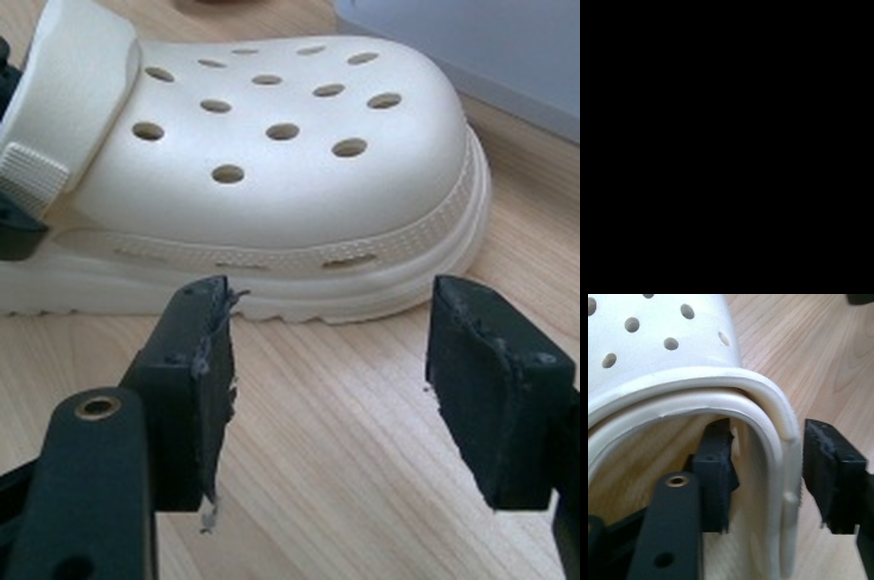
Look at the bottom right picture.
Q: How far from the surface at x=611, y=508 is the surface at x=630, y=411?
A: 9.0 centimetres
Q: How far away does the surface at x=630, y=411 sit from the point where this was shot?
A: 6.7 centimetres
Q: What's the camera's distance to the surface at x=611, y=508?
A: 13.6 centimetres
